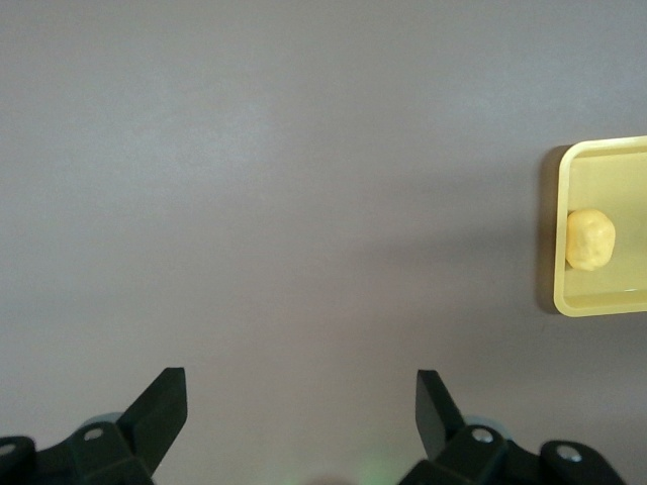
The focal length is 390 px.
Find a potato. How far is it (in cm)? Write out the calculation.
Position in the image: (590, 238)
Edges: (590, 209), (590, 270)
Size in pixels = 270 - 209 = 61 px
Actual size ~ 8.8 cm
Distance = focal length * actual size / size in pixels = 390 * 8.8 / 61 = 56.3 cm
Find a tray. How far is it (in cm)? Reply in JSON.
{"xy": [607, 298], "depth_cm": 59.7}
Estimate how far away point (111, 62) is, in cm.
53.5
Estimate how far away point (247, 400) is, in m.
0.635
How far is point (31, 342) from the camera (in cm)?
61.7
